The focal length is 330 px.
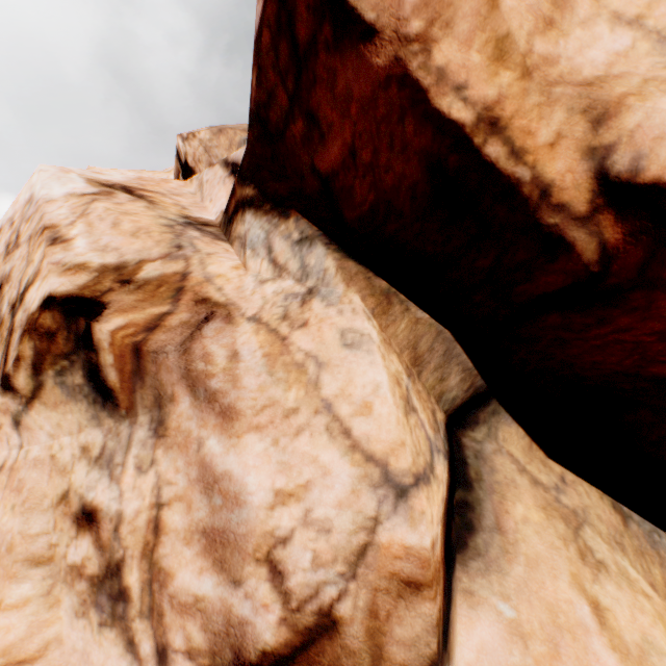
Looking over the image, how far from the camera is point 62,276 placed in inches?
152

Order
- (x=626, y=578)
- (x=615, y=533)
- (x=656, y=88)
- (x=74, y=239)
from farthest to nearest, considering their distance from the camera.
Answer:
(x=74, y=239)
(x=615, y=533)
(x=626, y=578)
(x=656, y=88)

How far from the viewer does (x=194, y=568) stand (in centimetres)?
321

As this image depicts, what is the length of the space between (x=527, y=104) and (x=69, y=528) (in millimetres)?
6575

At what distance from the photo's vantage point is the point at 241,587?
9.88ft

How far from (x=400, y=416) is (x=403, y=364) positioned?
2.92 ft

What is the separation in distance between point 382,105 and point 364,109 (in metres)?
0.21

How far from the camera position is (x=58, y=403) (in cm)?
395

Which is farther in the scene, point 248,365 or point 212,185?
point 212,185

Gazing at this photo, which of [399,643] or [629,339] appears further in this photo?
[629,339]

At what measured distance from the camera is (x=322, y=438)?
304 cm

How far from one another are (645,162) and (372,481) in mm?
3527

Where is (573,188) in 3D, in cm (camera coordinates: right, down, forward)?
(220, -132, 304)

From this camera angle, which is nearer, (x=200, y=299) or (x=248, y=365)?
(x=248, y=365)

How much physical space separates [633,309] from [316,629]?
405 centimetres

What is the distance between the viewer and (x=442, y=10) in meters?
2.93

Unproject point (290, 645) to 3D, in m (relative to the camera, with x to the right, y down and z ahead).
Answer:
(-0.35, 2.62, 2.79)

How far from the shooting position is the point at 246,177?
472 cm

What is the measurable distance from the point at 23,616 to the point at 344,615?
149 inches

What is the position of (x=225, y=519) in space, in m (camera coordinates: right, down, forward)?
(-1.02, 1.78, 3.17)

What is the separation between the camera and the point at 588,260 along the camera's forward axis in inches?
122

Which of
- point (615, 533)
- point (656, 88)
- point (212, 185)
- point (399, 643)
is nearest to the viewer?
point (399, 643)

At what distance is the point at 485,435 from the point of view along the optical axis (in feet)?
14.5
